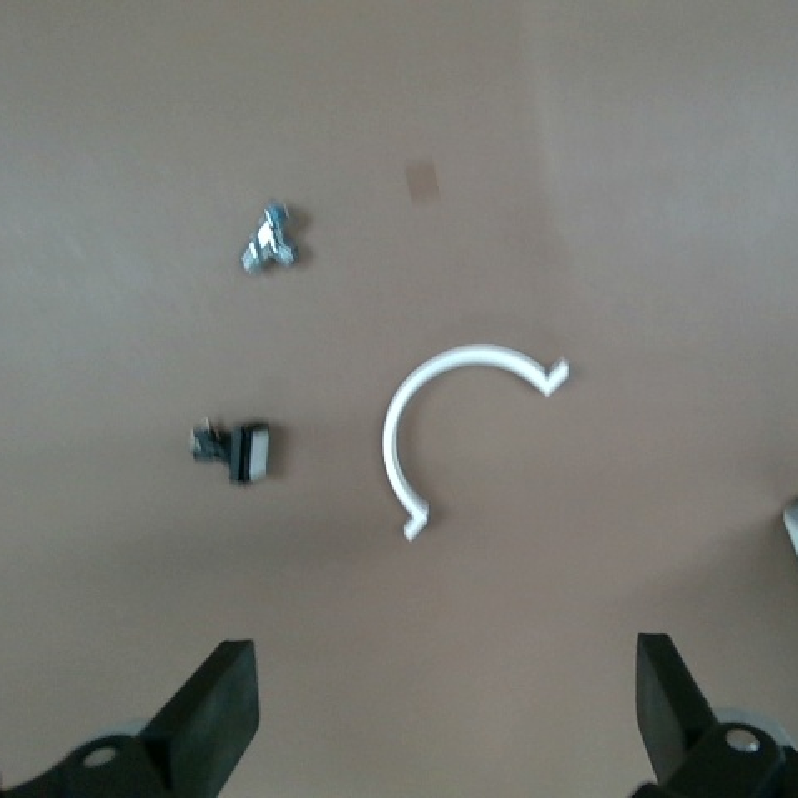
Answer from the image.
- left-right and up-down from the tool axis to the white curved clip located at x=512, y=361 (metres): 0.03 to the right and 0.07 up
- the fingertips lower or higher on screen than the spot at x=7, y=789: higher
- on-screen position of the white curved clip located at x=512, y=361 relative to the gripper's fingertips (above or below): above
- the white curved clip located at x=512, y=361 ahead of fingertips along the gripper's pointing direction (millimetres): 379
